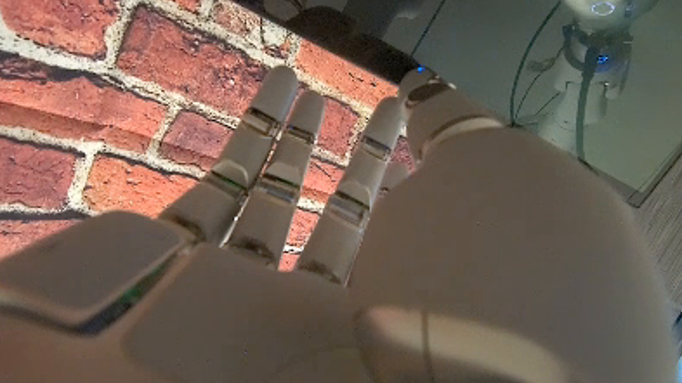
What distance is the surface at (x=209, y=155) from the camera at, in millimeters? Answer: ~425 mm
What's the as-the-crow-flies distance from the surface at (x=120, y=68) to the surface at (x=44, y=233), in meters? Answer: ~0.165 m
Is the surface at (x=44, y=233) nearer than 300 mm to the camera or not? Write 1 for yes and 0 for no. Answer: 0
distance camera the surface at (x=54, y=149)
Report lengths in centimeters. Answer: ~34.0 cm
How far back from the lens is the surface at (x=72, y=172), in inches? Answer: ~14.0 in
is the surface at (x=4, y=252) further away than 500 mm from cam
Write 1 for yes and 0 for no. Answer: 0
